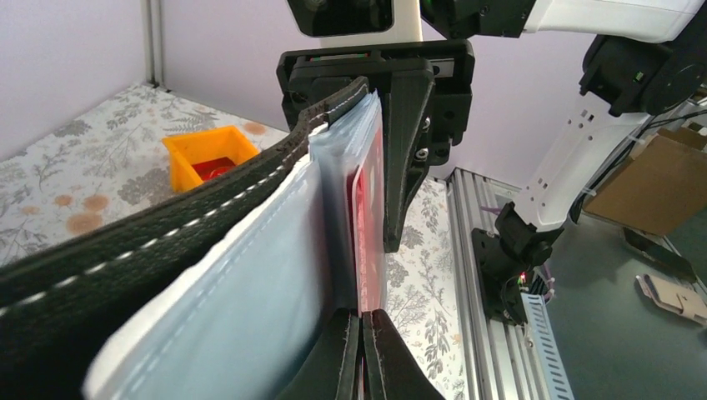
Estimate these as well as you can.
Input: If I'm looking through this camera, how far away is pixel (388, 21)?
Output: 17.2 cm
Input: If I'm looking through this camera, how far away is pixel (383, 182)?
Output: 14.4 cm
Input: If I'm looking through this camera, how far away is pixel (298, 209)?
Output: 7.6 cm
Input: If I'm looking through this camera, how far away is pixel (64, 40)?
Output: 55.4 cm
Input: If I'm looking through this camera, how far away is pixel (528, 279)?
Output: 64.4 cm
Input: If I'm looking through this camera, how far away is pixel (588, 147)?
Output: 42.3 cm
